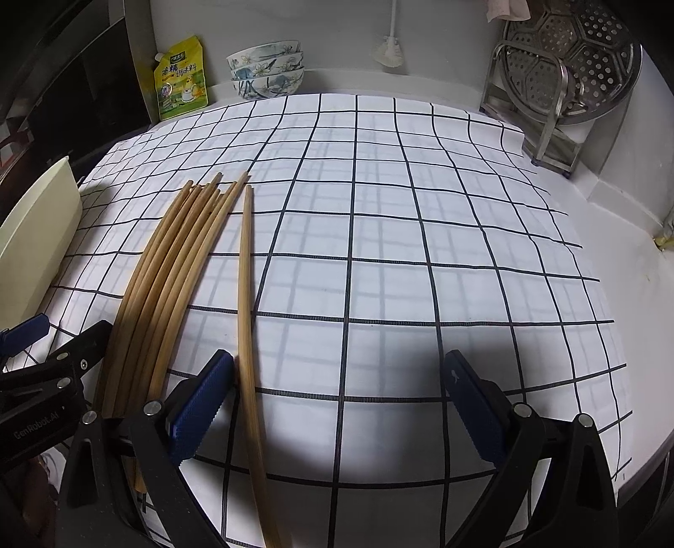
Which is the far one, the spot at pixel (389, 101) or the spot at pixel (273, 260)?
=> The spot at pixel (389, 101) lies farther out.
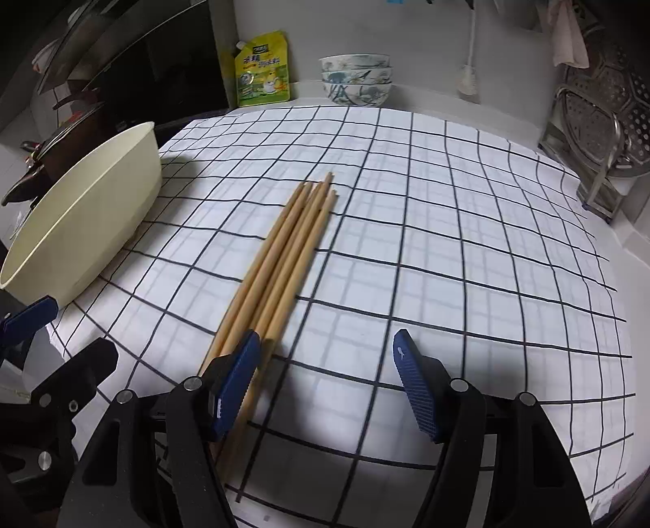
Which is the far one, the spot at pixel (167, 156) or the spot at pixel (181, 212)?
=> The spot at pixel (167, 156) lies farther out.
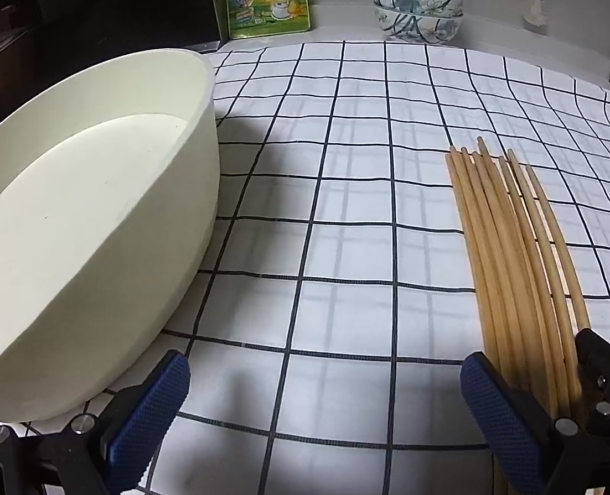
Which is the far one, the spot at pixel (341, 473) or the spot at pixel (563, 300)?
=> The spot at pixel (563, 300) lies farther out.
